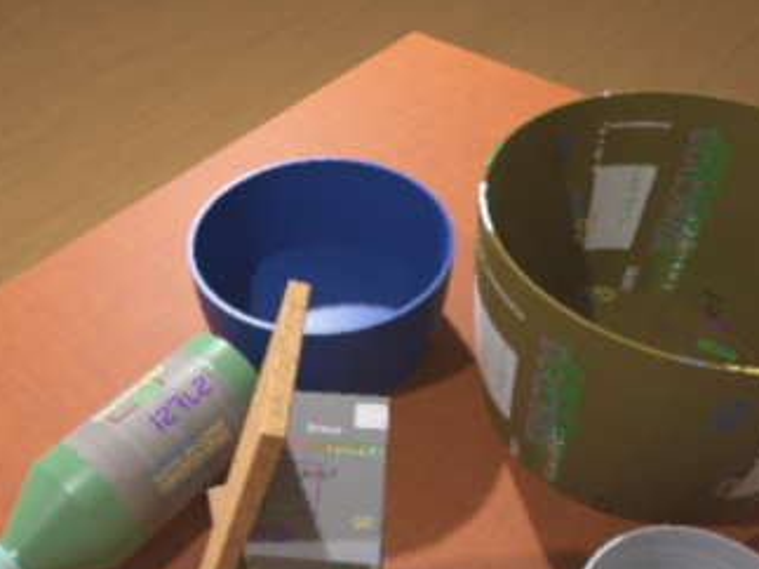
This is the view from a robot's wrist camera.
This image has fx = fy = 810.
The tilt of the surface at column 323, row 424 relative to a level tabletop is 0°.
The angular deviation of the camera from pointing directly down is 46°.
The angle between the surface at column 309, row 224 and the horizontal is 82°.
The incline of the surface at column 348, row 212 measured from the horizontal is 84°.
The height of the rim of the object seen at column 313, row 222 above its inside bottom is 6.5 centimetres.
